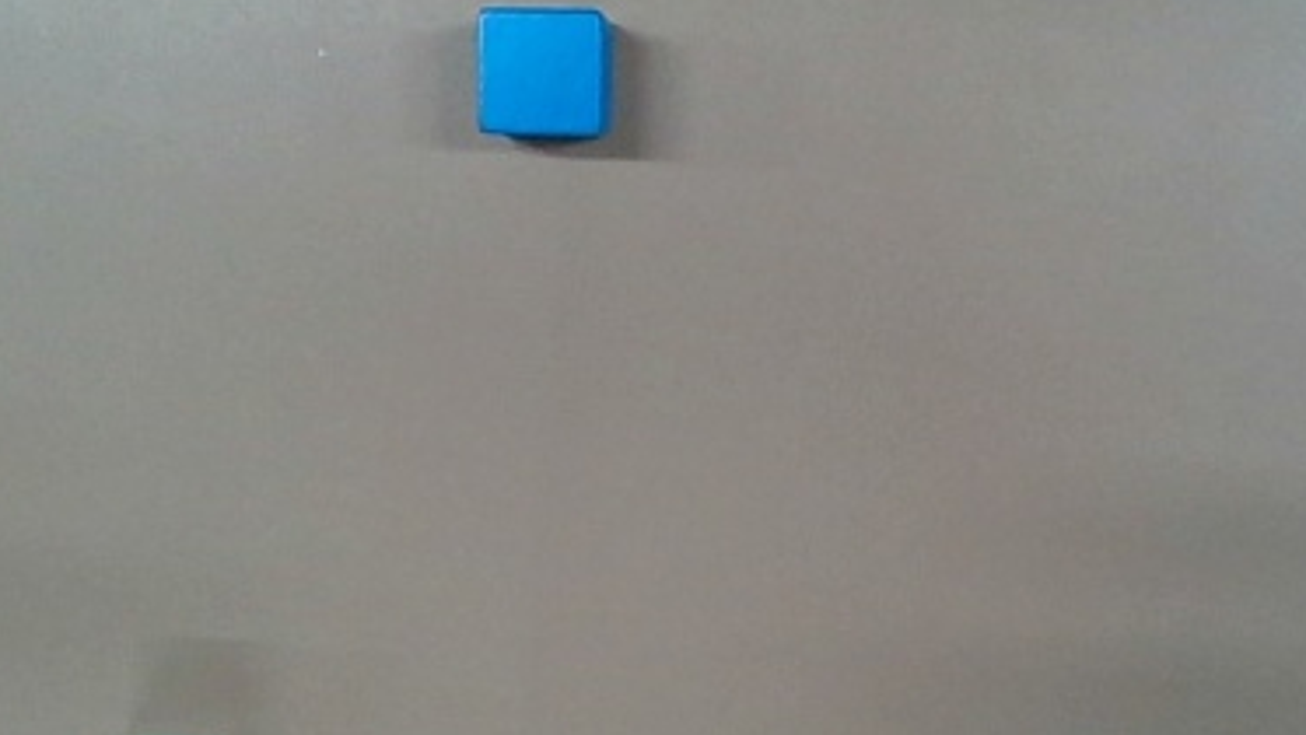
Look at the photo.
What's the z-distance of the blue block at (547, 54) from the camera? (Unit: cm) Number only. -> 53
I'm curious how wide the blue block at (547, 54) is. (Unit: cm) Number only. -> 5
